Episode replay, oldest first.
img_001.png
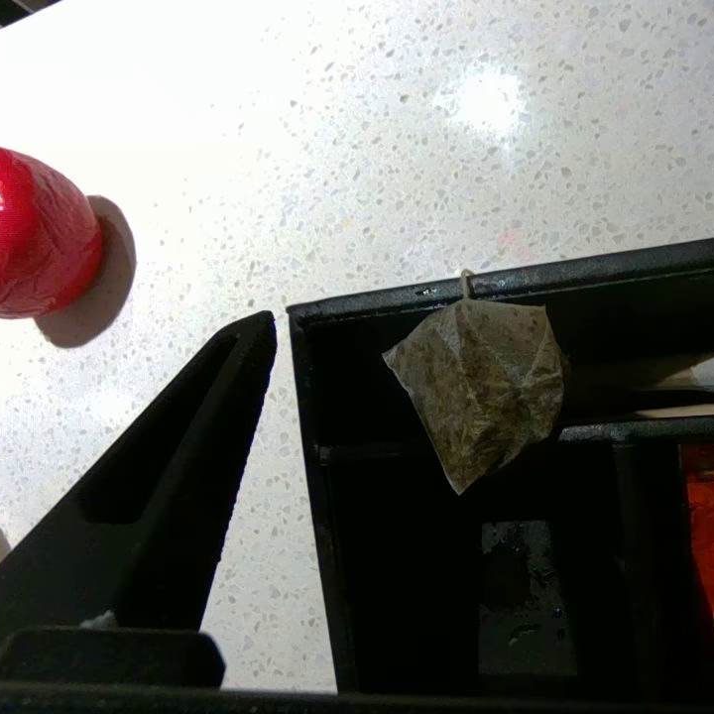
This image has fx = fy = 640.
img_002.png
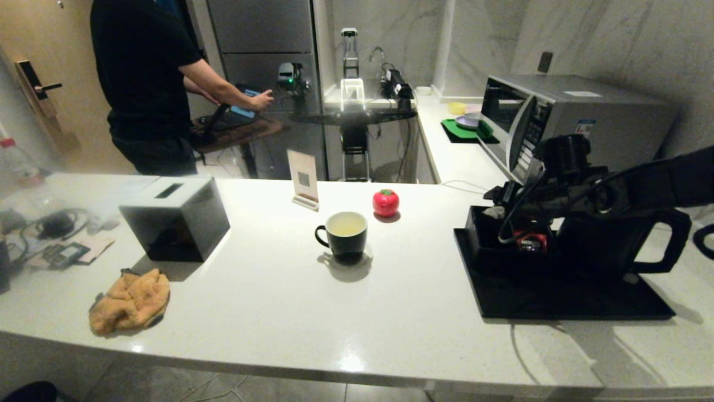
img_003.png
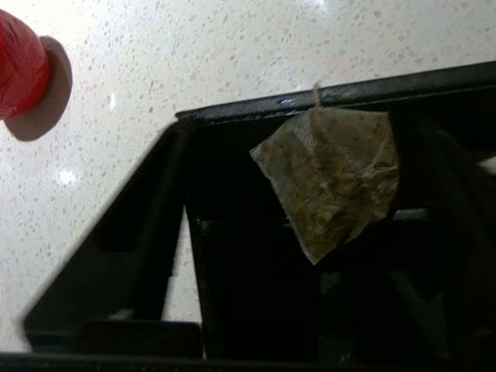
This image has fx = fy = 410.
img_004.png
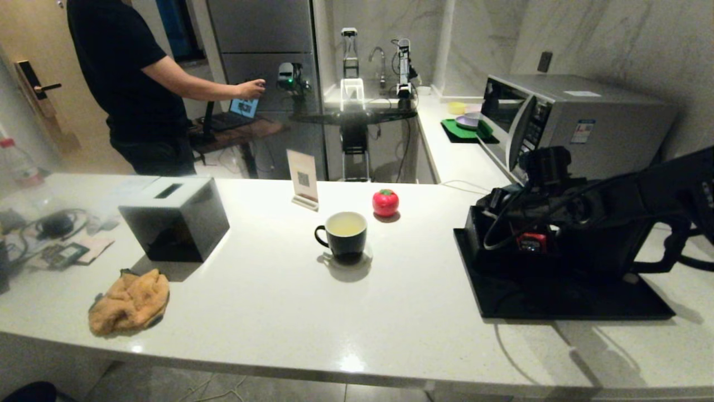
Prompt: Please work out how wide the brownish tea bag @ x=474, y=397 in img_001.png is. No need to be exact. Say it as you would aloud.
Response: Four centimetres

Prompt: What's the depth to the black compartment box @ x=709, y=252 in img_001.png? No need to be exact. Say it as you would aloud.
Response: Thirteen centimetres

